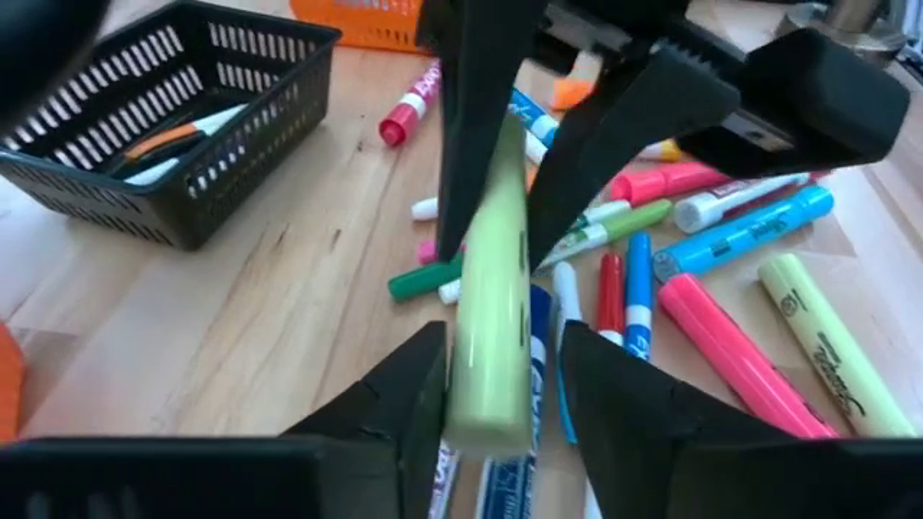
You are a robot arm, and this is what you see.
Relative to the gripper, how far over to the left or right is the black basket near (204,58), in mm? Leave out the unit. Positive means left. 178
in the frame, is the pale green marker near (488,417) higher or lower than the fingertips Lower
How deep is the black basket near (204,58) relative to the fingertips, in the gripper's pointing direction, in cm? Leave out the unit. 22.7
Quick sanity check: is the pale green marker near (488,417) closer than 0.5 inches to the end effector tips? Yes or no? No
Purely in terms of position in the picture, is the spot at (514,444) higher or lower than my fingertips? Lower
